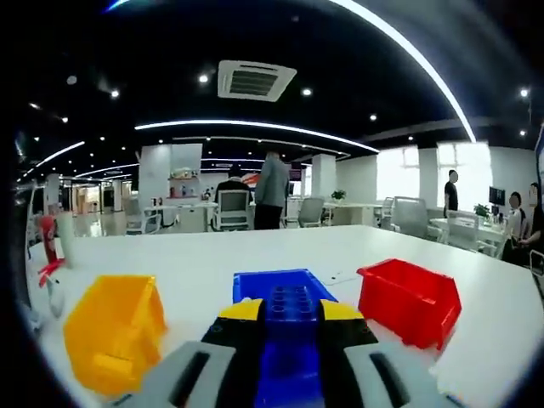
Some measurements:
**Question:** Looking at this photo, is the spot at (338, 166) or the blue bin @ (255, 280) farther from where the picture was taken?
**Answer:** the spot at (338, 166)

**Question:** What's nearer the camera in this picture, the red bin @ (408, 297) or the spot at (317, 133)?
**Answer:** the red bin @ (408, 297)

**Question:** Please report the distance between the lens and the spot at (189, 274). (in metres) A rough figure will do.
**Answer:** around 0.38 m

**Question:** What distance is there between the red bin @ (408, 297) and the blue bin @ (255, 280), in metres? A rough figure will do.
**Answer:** around 0.21 m

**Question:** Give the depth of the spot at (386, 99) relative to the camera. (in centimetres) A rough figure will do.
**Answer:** around 237 cm

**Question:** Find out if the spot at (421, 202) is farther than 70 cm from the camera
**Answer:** yes

